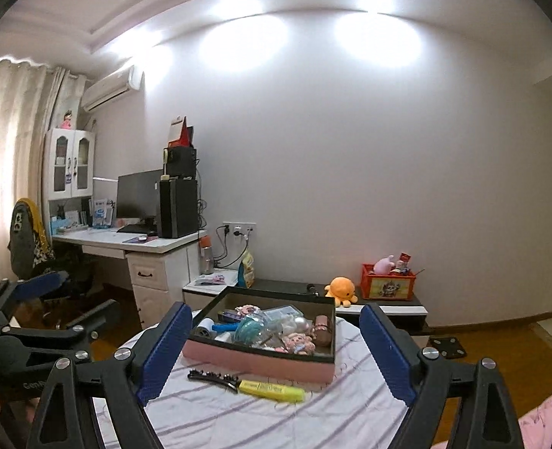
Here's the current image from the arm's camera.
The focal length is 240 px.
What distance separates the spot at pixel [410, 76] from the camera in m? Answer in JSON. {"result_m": 1.25}
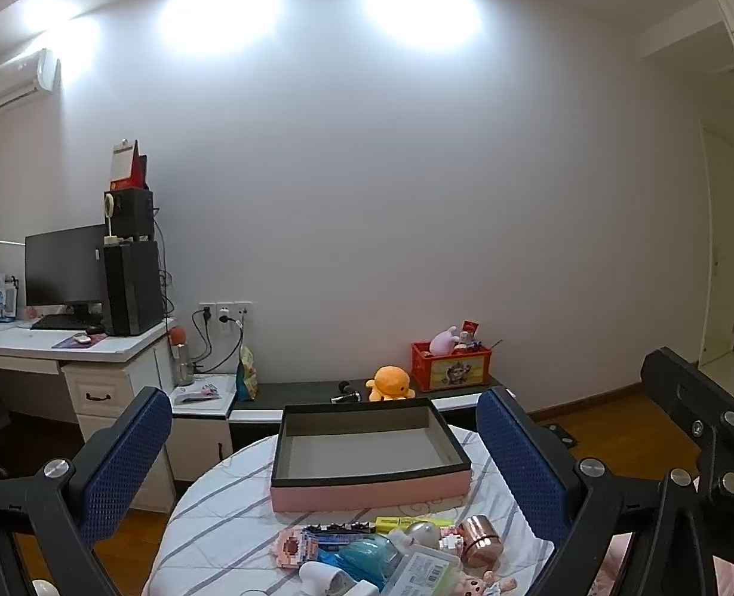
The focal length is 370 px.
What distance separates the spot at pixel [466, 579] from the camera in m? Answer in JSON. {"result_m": 0.29}
